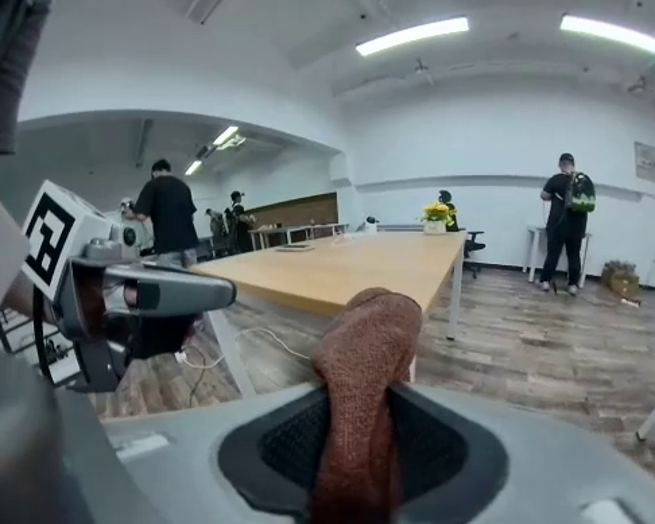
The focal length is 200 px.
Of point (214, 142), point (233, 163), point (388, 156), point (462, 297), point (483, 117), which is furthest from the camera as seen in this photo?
point (233, 163)

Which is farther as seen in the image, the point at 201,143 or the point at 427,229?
the point at 201,143

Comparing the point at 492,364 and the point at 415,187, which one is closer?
the point at 492,364

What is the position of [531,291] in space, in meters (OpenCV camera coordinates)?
(2.291, 0.297, 1.577)

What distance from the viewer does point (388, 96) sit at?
2849 millimetres

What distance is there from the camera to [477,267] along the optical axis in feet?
8.67

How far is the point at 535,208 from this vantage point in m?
1.93

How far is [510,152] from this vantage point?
1962 millimetres

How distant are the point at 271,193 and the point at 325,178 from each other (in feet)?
6.21

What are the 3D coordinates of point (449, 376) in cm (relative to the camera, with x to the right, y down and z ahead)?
(65.1, 63.1, 87.6)

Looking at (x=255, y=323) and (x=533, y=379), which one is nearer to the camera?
(x=533, y=379)

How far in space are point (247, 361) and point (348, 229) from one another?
10.369 feet

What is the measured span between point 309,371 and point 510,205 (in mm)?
3296

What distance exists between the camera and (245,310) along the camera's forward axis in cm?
214.9

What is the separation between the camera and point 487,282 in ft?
6.82

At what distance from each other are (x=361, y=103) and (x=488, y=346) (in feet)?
13.54

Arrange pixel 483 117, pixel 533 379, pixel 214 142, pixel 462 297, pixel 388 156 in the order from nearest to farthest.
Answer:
pixel 533 379 < pixel 462 297 < pixel 483 117 < pixel 388 156 < pixel 214 142

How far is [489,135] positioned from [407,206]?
1712mm

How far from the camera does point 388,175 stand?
3.25m

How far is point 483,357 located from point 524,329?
567mm

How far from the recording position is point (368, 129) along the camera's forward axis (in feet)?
10.66

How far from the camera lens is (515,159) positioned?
1.94 metres

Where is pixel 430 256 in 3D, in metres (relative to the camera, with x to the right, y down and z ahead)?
(0.271, -0.018, 0.491)
